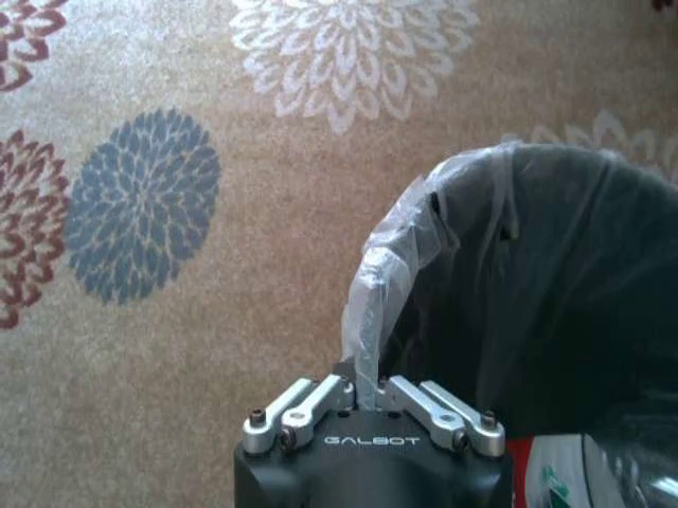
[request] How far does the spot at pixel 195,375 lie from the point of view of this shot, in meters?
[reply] Approximately 0.428 meters.
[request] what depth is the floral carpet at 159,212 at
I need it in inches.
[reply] Approximately 19.9 inches.
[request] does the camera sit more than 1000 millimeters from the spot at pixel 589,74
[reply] Nope.
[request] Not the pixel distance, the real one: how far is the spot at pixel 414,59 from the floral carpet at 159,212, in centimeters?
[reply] Approximately 43.0 centimeters.
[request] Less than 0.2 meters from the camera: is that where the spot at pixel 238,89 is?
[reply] Nope.
